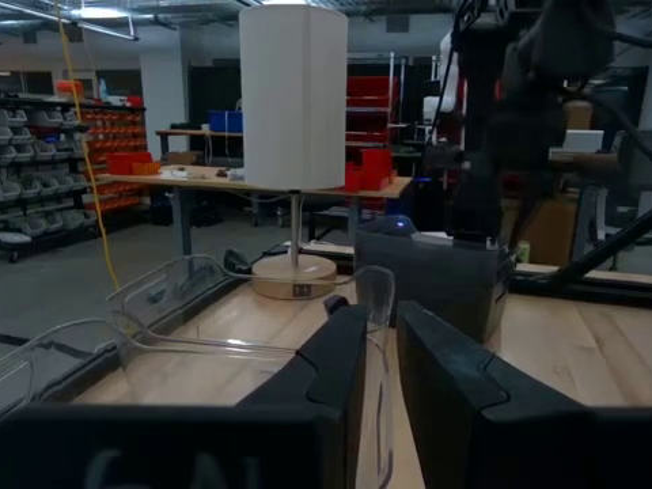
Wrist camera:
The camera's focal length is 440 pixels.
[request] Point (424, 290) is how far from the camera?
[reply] From the lens, point (424, 290) is about 55.5 cm away.
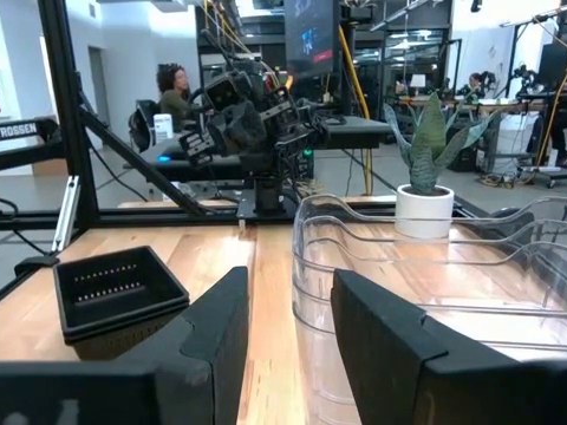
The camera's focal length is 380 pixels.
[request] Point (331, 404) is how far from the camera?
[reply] From the lens, point (331, 404) is about 32.7 cm away.
